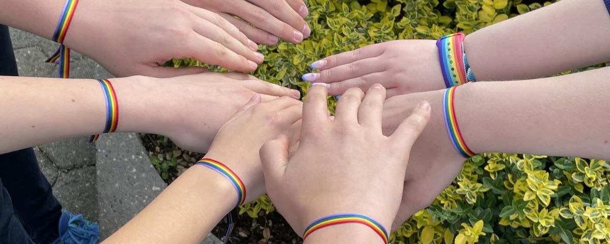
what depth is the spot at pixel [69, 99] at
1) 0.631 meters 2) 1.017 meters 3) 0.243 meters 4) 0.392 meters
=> 1
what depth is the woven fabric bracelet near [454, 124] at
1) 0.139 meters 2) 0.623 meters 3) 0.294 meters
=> 2
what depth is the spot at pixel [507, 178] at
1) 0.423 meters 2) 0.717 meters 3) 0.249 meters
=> 2
